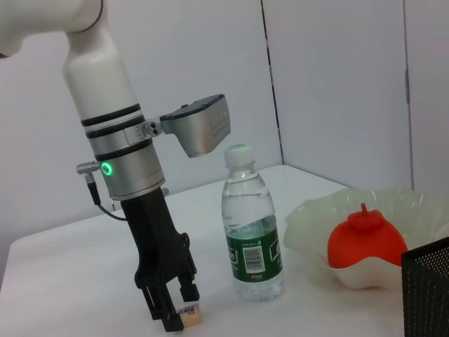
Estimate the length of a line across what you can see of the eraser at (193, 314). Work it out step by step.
True span ≈ 2.2 cm
Edges: (181, 318), (201, 312)
Span in pixels = √((201 − 181)² + (318 − 312)²) = 21 px
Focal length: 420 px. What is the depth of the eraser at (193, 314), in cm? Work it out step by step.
Distance = focal length × true span / span in pixels = 420 × 2.2 / 21 = 44.0 cm
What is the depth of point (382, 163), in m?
0.692
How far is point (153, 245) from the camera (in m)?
0.425
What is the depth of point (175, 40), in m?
0.866
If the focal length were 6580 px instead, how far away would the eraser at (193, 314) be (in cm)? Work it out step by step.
Distance = focal length × true span / span in pixels = 6580 × 2.2 / 21 = 689.3 cm
